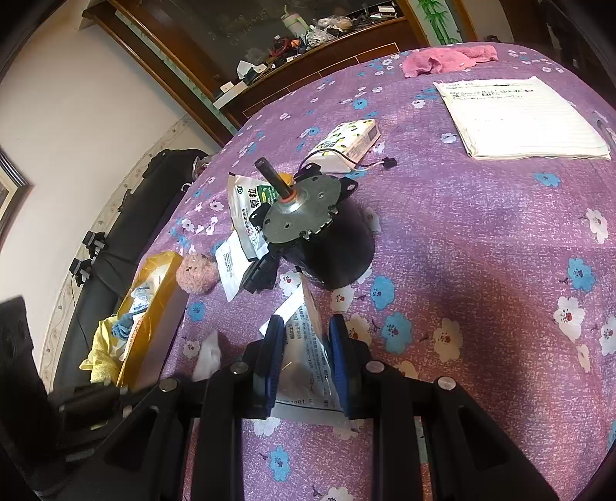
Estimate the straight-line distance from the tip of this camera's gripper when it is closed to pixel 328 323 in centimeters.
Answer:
2.3

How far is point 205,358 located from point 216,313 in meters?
0.048

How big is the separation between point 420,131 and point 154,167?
1.568 metres

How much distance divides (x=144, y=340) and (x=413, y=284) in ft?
0.841

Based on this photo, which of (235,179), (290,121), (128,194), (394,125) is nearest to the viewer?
(235,179)

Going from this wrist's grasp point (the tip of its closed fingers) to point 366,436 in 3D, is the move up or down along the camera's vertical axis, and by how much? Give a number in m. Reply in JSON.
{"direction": "down", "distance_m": 0.055}

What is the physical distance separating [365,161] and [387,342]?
172 mm

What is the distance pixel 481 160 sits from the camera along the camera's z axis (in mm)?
137

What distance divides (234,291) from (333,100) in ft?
1.247

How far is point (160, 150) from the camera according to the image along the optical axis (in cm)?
135.4

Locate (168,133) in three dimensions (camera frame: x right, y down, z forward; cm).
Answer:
(-105.4, -96.0, 138.6)

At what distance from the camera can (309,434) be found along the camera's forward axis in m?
0.110

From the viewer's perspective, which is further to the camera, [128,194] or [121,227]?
[128,194]

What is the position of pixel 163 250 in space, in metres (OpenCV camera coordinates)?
(-0.271, -0.017, 0.389)

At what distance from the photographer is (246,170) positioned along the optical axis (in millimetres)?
390

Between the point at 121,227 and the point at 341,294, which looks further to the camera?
the point at 121,227

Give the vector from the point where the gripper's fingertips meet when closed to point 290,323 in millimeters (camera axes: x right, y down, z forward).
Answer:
(-11, 0, 3)

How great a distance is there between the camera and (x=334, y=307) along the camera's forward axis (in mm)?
152

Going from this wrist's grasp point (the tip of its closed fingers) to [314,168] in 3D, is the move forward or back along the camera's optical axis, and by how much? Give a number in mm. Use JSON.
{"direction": "forward", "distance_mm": 21}

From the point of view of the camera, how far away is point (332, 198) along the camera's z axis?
12.8 centimetres

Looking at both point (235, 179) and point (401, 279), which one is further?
point (235, 179)

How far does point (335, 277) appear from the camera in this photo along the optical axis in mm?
150

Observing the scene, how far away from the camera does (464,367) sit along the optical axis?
87 millimetres

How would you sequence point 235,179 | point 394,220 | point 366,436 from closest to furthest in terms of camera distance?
point 366,436
point 394,220
point 235,179

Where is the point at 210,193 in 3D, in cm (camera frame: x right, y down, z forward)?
(-19.2, -13.1, 43.2)

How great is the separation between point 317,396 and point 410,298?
0.244 feet

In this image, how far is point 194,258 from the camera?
0.244 meters
